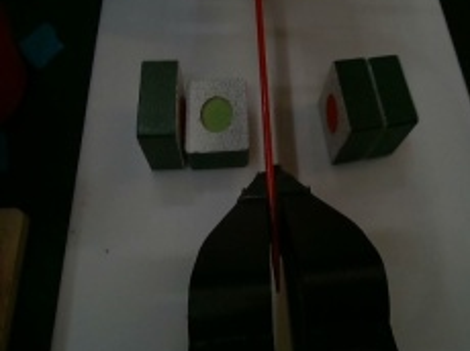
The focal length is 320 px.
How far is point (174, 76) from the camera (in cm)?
15.7
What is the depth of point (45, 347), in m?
0.146
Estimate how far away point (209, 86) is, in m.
0.169
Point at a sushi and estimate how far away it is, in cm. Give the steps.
Position in the image: (195, 115)
Opposite edges: (186, 123), (248, 123)
Span in pixels = 248 - 186 = 62 px
Actual span ≈ 3.1 cm
Distance from the camera = focal length * actual span / span in pixels = 320 * 3.1 / 62 = 16.0 cm
